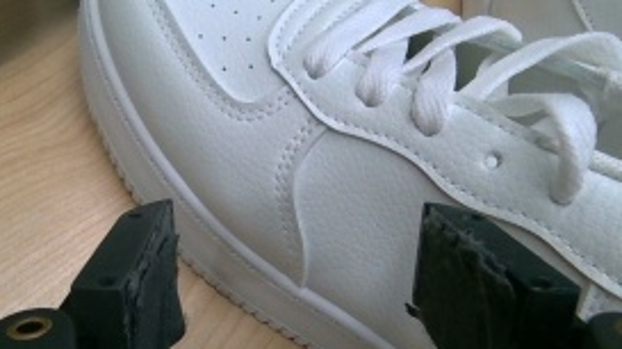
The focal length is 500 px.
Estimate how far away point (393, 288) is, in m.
0.132
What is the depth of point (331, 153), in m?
0.129
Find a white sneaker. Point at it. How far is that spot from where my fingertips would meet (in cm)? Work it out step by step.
Where the fingertips would meet: pixel (292, 241), depth ≈ 11.2 cm
White sneaker: pixel (274, 122), depth ≈ 13.3 cm
Forward = object depth - fingertip depth = 13.3 - 11.2 = 2.1 cm
Right of the fingertips ≈ -0.3 cm
Down from the fingertips ≈ -3.2 cm
Straight-line distance = √(forward² + right² + down²) = √(2.1² + (-0.3)² + (-3.2)²) = 3.8 cm
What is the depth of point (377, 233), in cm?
12.9
